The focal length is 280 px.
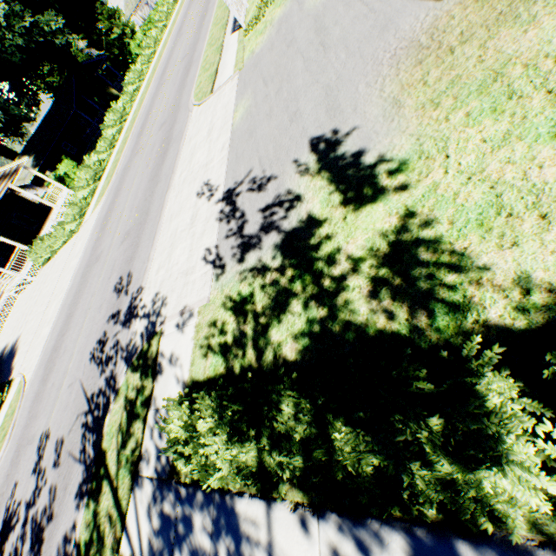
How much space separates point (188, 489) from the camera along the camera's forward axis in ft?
14.8

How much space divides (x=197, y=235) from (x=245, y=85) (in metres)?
6.38

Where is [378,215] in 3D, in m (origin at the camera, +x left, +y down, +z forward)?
(-1.56, -0.97, 4.33)

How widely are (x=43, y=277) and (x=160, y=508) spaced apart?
80.7 ft

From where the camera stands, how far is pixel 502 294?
2.96m

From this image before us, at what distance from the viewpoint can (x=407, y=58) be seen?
528cm

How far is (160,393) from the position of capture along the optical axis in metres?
5.98

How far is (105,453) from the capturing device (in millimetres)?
6426

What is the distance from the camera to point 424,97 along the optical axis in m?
4.66

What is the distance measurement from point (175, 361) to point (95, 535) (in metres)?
3.60

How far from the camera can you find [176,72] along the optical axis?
64.9ft

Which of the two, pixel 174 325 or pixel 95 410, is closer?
pixel 174 325

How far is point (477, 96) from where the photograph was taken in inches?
159

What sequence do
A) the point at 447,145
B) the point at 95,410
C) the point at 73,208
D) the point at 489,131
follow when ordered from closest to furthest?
1. the point at 489,131
2. the point at 447,145
3. the point at 95,410
4. the point at 73,208

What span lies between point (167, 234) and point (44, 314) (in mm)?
13015

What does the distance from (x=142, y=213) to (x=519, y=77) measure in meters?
12.3

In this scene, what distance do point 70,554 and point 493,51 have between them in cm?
1215

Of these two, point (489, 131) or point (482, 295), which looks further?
point (489, 131)

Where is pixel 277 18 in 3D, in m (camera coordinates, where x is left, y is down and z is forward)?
(0.02, -10.04, 10.77)

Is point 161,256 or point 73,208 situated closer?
point 161,256

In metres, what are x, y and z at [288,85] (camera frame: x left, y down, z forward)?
(-0.31, -5.52, 7.98)

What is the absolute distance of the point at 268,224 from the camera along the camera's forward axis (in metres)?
6.03

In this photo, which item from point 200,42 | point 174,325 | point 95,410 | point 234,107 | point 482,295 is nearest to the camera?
point 482,295
